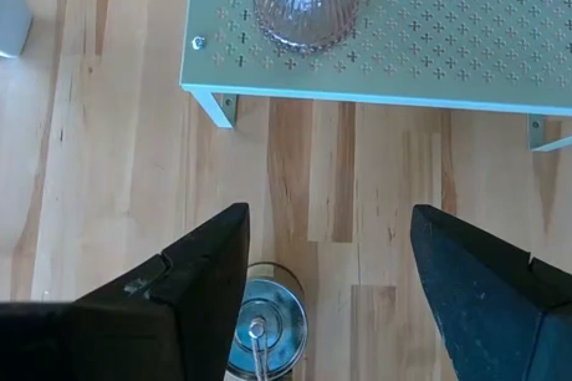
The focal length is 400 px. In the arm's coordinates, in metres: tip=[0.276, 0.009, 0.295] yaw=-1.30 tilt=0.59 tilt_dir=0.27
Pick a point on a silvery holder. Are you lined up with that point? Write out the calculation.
Silvery holder: at (265, 325)
Spot straight below the gripper: (307, 251)
Error right in the image ≈ -0.035 m
Error up in the image ≈ -0.058 m
Image right, in the arm's axes = (cos(yaw), sin(yaw)) = (cos(-1.30), sin(-1.30)) = (0.267, -0.964)
Image up, in the arm's axes = (-sin(yaw), cos(yaw)) = (0.964, 0.267)
Move = error right * image right + error up * image up = -0.035 * (0.267, -0.964) + (-0.058) * (0.964, 0.267) = (-0.065, 0.018) m
Goal = tip + move = (0.276, 0.009) + (-0.065, 0.018) = (0.211, 0.027) m
Distance to move = sqrt((-0.065)^2 + 0.018^2) = 0.067 m
Lined up (within 0.02 m)? 0.067 >= 0.02, so no
